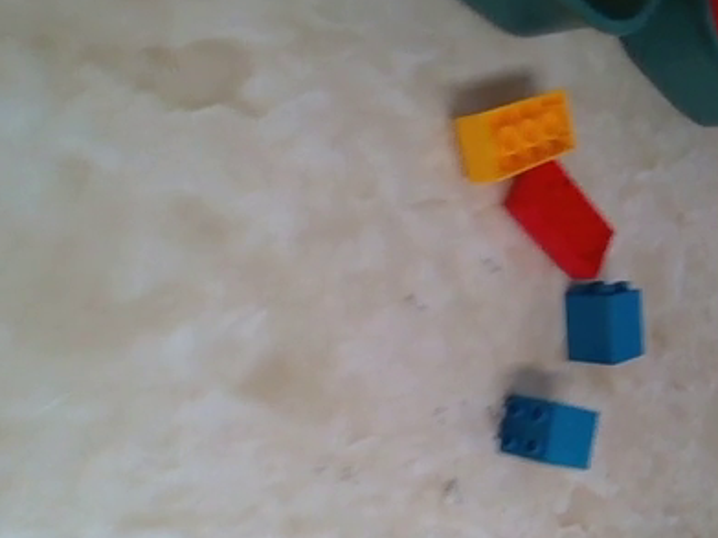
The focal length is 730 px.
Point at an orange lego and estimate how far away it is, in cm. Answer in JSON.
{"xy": [511, 138], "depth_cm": 34.0}
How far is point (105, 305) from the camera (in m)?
0.237
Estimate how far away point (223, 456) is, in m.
0.270
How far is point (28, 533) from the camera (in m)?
0.225
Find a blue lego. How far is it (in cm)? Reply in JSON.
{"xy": [544, 432], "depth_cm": 35.7}
